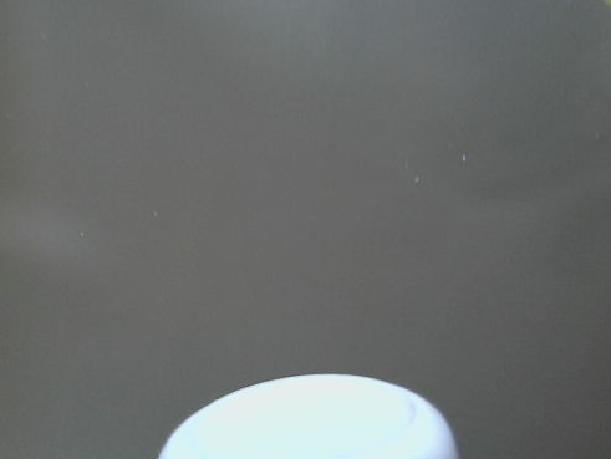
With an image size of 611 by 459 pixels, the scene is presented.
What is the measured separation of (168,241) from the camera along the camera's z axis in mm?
402

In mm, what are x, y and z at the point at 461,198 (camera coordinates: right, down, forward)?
(88, -18, 331)

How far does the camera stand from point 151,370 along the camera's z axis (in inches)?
15.84

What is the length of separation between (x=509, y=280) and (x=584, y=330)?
0.04 m

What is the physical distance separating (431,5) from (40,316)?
359mm

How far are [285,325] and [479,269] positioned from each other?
0.401ft

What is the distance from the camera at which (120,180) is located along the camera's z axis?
420mm

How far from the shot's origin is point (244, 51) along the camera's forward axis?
1.269 feet

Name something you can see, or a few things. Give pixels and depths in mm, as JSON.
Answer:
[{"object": "pale pink cup", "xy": [309, 439], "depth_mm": 151}]

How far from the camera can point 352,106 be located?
1.172 feet

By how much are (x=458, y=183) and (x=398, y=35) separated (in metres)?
0.10

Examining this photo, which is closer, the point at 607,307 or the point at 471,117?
the point at 607,307

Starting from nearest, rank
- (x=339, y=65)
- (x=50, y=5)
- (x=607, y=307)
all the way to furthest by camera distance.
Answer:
1. (x=607, y=307)
2. (x=339, y=65)
3. (x=50, y=5)

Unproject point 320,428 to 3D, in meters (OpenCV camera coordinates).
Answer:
(0.004, 0.053, 0.156)

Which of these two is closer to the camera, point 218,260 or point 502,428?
point 502,428

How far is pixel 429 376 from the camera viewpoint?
0.33 m

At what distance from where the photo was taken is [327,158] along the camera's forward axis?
0.36 m

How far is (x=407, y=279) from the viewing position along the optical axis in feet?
1.12
